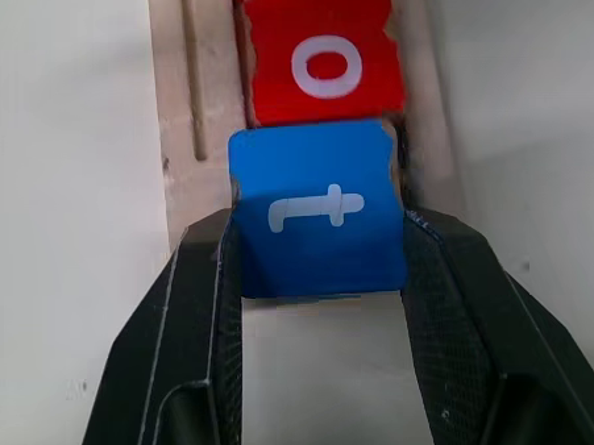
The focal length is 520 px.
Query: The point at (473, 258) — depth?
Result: 7.4 centimeters
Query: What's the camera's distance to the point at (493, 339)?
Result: 6.4 centimeters
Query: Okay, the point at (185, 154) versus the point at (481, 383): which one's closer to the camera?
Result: the point at (481, 383)
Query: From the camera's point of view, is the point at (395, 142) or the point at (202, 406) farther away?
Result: the point at (395, 142)
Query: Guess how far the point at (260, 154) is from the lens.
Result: 9.7 centimeters
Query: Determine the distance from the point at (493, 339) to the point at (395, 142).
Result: 4.5 centimeters
